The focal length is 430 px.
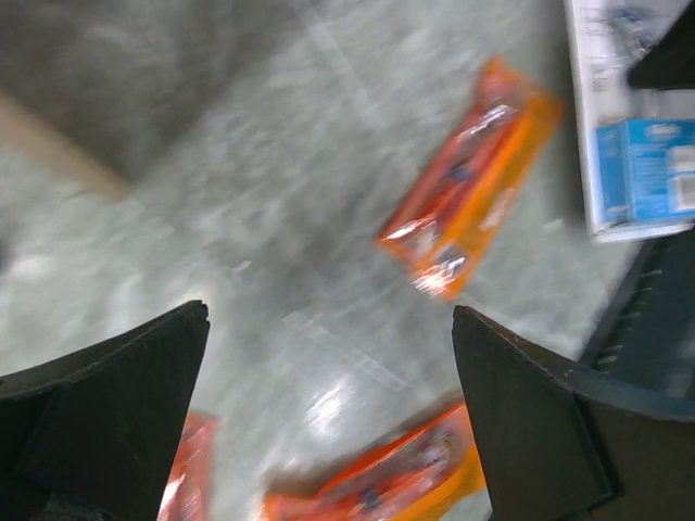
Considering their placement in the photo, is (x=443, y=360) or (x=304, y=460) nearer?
(x=304, y=460)

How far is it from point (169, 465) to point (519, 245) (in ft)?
0.953

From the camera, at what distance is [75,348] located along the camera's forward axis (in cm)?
27.0

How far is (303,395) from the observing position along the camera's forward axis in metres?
0.296

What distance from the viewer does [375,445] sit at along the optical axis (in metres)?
0.302

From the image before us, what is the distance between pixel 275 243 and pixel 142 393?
199mm

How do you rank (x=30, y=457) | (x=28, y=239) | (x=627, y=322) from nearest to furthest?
(x=30, y=457) < (x=28, y=239) < (x=627, y=322)

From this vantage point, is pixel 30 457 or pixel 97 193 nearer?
pixel 30 457

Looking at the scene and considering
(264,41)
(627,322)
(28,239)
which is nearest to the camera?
(28,239)

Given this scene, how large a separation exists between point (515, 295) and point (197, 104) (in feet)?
0.893

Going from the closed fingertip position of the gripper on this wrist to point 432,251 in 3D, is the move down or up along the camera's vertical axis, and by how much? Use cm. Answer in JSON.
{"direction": "up", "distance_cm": 2.6}

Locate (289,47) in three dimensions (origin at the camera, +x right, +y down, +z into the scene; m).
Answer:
(-0.041, -0.156, 0.304)

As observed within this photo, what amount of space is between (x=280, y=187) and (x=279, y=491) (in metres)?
0.210

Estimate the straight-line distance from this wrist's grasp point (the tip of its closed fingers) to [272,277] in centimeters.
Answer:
15.3

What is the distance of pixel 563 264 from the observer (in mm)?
338

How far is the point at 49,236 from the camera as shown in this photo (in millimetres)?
270

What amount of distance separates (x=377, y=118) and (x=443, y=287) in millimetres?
133

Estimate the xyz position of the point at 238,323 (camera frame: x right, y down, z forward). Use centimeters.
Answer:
(-7.3, 4.1, 28.9)

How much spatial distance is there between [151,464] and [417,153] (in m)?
0.270

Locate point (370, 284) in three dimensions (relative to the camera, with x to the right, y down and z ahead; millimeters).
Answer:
(18, 16, 308)

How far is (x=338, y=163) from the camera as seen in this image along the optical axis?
1.008 feet

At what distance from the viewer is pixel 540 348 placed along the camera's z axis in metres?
0.102

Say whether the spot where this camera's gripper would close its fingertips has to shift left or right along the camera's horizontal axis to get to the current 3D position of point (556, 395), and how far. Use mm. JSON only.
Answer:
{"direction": "right", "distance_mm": 44}

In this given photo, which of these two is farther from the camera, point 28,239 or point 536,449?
point 28,239

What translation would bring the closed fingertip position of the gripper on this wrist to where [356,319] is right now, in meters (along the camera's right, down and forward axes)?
(0.014, 0.023, 0.156)

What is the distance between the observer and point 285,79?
303mm

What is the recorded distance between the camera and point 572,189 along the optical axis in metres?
0.342
